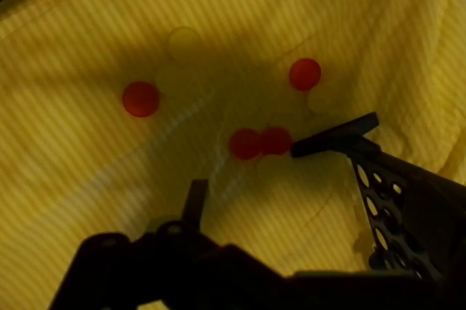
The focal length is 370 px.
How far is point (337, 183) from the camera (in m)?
0.40
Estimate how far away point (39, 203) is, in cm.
33.0
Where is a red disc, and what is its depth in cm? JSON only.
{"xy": [140, 98], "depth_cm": 33.2}
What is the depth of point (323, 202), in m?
0.40
